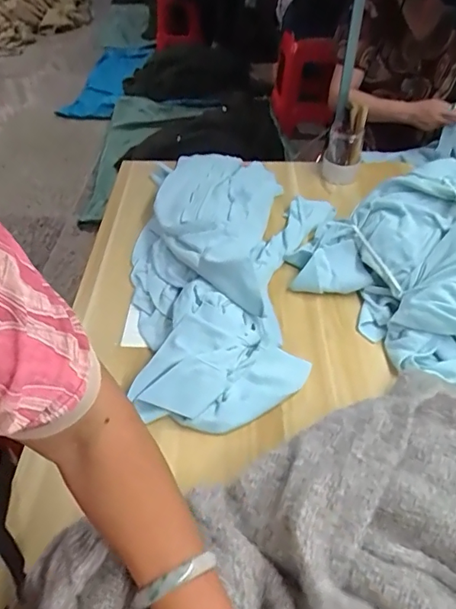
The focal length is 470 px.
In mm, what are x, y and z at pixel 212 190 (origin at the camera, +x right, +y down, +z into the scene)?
(-30, -219, 901)

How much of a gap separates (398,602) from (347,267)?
523 millimetres

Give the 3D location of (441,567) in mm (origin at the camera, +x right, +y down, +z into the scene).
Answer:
(181, 223, 413)

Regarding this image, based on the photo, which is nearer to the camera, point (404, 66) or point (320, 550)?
point (320, 550)

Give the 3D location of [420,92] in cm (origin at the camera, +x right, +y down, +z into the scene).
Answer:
(53.3, -58.9, 129.0)

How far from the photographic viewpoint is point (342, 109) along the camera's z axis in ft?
3.206

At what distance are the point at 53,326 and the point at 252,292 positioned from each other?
17.51 inches

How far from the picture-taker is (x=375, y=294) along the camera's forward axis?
77.6cm

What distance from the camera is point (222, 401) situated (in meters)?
0.643

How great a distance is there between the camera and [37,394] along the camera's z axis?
0.974 ft

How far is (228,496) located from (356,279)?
0.426m

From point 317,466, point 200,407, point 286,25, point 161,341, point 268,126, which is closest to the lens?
point 317,466

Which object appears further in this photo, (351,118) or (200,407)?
(351,118)

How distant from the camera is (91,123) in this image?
8.439 ft

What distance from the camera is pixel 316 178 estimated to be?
1.079 m

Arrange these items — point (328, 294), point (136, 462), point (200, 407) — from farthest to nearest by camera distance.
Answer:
1. point (328, 294)
2. point (200, 407)
3. point (136, 462)

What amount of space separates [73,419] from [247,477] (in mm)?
249

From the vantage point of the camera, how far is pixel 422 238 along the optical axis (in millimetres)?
739

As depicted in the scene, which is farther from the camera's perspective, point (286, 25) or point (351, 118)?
point (286, 25)

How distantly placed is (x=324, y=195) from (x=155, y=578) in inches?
34.51

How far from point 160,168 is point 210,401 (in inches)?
23.51

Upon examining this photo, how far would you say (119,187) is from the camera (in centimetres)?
109.5

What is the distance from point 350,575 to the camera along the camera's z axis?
1.348 feet
